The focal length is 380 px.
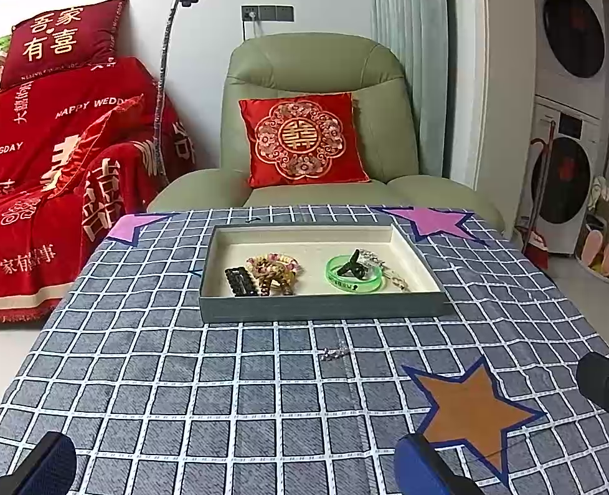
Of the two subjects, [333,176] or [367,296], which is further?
[333,176]

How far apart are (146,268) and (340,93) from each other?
1150 mm

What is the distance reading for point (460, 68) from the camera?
139.0cm

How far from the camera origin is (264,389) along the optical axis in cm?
33.3

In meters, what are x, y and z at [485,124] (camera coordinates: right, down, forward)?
(0.704, -0.494, 1.323)

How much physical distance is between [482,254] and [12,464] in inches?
28.69

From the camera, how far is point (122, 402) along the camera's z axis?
1.000ft

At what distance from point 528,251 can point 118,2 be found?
2330 millimetres

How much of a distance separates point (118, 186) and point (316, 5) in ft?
4.754

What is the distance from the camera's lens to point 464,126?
1446 millimetres

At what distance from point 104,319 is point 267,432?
0.857 ft

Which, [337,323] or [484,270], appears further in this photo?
[484,270]

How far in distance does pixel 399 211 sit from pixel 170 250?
458 millimetres

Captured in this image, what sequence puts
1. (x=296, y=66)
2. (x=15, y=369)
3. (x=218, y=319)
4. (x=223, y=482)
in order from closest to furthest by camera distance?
(x=223, y=482)
(x=218, y=319)
(x=15, y=369)
(x=296, y=66)

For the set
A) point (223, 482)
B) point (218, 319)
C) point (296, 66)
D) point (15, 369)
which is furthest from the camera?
point (296, 66)

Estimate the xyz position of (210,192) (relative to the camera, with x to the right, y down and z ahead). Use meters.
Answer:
(-0.260, -0.159, 1.062)

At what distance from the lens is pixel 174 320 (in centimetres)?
42.4

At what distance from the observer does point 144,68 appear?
5.301 ft

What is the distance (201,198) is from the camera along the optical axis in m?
1.015

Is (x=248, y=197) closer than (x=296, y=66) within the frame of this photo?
Yes

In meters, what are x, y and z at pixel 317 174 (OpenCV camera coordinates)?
(0.047, -0.247, 1.286)

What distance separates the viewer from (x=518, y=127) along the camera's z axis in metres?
1.345

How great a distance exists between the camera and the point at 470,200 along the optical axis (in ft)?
3.428
